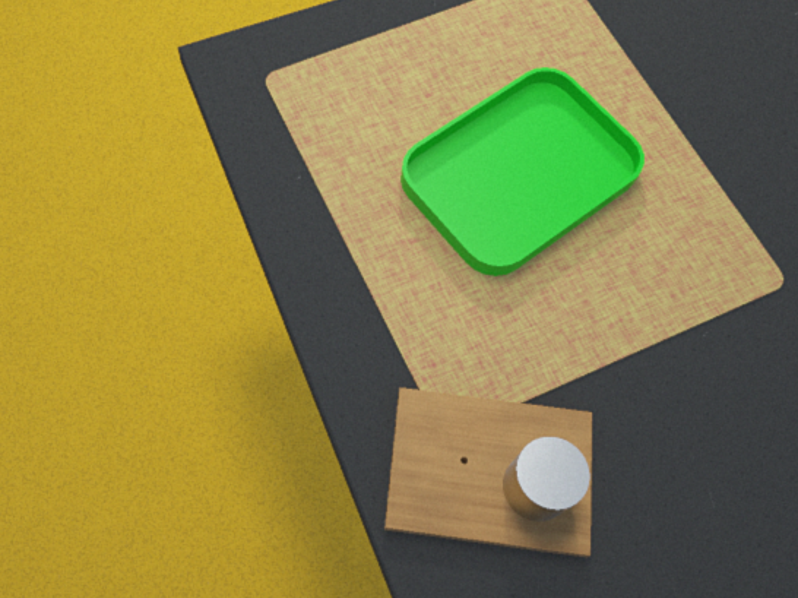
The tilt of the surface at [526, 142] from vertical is 90°.
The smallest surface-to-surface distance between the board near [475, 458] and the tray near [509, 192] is 118 millimeters.
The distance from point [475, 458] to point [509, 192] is 255 millimeters.
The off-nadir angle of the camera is 24°.
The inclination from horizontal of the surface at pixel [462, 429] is 0°.
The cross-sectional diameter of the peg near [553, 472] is 54 millimeters.
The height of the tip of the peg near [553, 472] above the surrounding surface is 56 millimeters.
